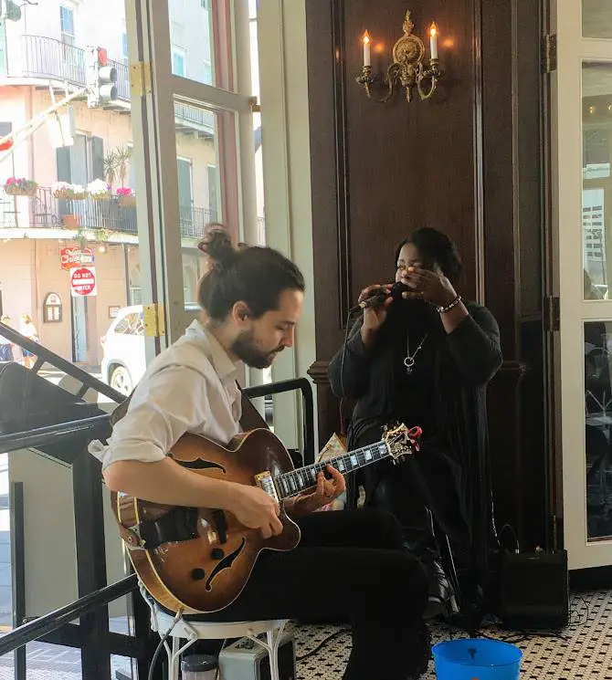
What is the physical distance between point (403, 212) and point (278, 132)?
72 centimetres

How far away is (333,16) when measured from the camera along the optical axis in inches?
121

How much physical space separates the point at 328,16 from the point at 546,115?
87 cm

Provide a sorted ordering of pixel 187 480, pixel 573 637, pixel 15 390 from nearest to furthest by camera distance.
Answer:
pixel 187 480 → pixel 15 390 → pixel 573 637

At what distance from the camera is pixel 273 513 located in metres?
1.65

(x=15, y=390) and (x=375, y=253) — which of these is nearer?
(x=15, y=390)

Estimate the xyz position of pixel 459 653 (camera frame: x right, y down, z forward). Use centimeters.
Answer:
(38, 78, 211)

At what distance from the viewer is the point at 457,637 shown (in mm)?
2693

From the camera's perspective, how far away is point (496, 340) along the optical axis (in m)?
2.61

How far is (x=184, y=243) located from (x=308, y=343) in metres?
0.72

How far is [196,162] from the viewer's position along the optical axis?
125 inches

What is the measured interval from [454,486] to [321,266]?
1029mm

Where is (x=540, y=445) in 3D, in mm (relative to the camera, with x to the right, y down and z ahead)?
(853, 386, 3074)

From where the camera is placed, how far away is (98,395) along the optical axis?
3.54 m

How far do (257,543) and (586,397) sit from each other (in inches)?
73.8

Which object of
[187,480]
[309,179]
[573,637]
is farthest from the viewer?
[309,179]

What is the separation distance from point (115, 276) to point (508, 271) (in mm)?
1407

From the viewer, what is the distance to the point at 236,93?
11.2ft

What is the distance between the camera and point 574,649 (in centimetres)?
263

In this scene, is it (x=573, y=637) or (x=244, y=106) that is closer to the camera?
(x=573, y=637)

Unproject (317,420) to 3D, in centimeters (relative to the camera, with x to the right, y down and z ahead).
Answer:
(4, 31, 328)

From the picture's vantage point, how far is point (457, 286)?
2.99 meters

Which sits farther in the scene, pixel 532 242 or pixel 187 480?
pixel 532 242
